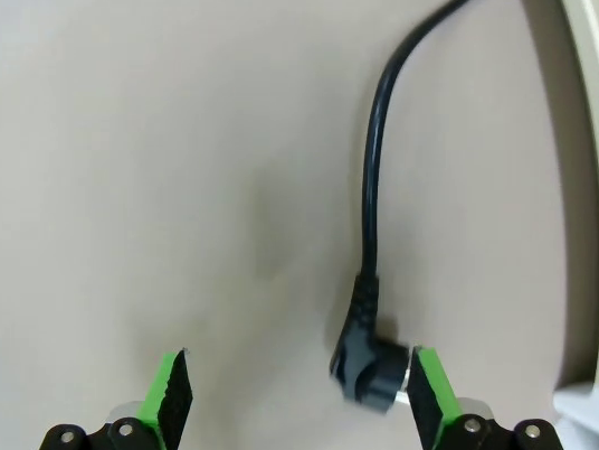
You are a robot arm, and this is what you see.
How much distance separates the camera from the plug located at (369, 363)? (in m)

The camera is 0.177 m from the plug located at (369, 363).

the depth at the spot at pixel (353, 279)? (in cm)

Close to 19.7 cm.

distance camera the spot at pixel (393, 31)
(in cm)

Roughly 18.4 cm from the viewpoint.

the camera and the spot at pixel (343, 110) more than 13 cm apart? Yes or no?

yes

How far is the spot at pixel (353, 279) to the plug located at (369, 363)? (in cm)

Looks like 4.2 cm.

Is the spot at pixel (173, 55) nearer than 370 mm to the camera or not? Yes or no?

yes

